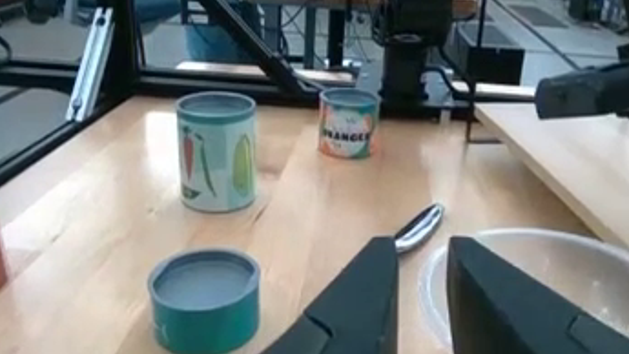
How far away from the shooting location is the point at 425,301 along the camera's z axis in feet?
1.075

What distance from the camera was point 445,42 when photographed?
711mm

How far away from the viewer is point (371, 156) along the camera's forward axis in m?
0.621

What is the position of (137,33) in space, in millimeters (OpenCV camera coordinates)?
(-225, -184, 780)

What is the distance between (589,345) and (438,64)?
722mm

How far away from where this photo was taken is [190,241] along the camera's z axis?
1.501 feet

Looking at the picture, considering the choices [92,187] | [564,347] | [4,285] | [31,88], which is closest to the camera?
[564,347]

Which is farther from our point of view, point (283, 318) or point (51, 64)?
point (51, 64)

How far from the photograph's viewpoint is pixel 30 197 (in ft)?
1.701

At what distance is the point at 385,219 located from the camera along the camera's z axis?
496mm

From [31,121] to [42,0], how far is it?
2.584m

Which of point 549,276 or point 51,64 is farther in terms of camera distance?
point 51,64

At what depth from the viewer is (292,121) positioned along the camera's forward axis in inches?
28.24

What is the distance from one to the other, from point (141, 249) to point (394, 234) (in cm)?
19.3

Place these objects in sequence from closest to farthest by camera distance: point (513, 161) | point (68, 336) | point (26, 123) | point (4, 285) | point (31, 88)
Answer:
1. point (68, 336)
2. point (4, 285)
3. point (513, 161)
4. point (26, 123)
5. point (31, 88)

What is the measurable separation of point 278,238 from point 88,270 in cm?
13.5

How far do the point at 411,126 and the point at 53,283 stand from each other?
0.438 m

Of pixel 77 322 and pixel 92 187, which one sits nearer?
pixel 77 322

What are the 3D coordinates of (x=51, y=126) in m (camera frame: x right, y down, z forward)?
(-0.304, -0.059, 0.719)

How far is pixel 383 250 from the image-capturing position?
3.78 inches

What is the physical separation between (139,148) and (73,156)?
0.062 meters

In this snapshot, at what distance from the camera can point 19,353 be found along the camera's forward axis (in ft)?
1.136

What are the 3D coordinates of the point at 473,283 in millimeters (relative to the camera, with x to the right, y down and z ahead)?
(24, 16, 85)
